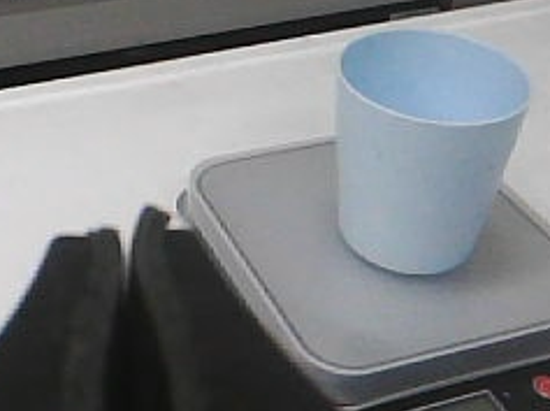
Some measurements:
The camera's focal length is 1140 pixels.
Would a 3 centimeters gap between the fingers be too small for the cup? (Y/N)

Y

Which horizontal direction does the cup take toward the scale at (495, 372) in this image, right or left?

right

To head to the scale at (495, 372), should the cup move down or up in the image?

down

